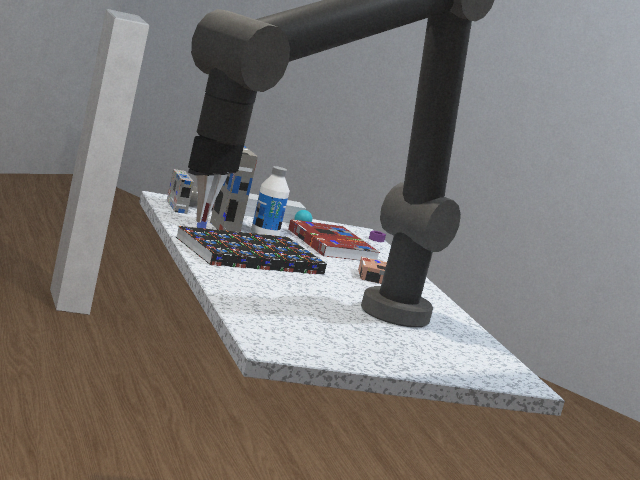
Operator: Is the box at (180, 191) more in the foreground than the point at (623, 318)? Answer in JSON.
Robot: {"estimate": true}
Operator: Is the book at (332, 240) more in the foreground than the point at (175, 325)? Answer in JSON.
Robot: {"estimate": true}
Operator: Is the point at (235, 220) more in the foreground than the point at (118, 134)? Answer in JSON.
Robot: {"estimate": true}
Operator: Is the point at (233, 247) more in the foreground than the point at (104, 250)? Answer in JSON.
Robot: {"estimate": true}
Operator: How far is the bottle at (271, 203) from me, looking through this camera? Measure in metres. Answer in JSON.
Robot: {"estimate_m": 2.90}
